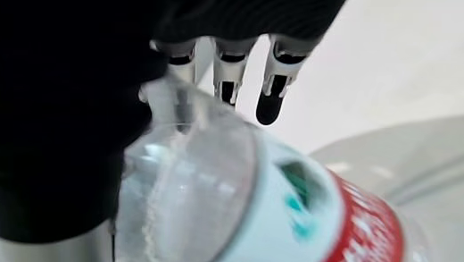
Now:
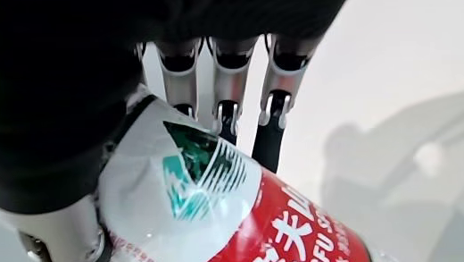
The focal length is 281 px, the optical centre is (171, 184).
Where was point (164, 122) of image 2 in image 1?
moved
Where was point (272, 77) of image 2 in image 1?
on the gripper
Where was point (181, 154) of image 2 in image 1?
moved
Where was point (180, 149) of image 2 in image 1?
moved
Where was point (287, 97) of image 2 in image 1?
on the gripper
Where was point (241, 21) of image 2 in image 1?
on the gripper
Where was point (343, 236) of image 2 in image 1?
on the gripper
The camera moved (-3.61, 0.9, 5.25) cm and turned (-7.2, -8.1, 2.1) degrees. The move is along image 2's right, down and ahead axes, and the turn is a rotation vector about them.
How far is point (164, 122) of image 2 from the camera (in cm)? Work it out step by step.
Same point in image 1: it moved, so can't triangulate
Depth by eye: about 9.3 cm
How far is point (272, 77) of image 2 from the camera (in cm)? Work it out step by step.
Same point in image 1: it moves with the camera, so can't triangulate
Depth by eye: about 11.9 cm
